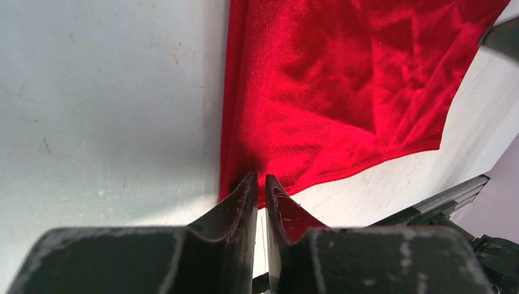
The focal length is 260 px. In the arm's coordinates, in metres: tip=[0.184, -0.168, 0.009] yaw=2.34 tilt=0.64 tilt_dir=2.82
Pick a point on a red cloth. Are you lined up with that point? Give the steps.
Red cloth: pixel (346, 68)
Spot straight below the gripper: (252, 174)
Gap right in the image ≈ 0.061 m
Gap up in the image ≈ 0.052 m
Image right, in the arm's axes = (cos(yaw), sin(yaw)) = (cos(2.34), sin(2.34)) = (-0.696, 0.718)
Image up, in the arm's axes = (-sin(yaw), cos(yaw)) = (-0.718, -0.696)
Move = gap right × image right + gap up × image up = 0.061 × (-0.696, 0.718) + 0.052 × (-0.718, -0.696) = (-0.080, 0.008) m
Target = tip + move = (0.184, -0.168) + (-0.080, 0.008) = (0.104, -0.160) m
Distance to move = √((-0.080)² + 0.008²) = 0.080 m
Lined up (within 0.02 m)? 0.080 ≥ 0.02, so no
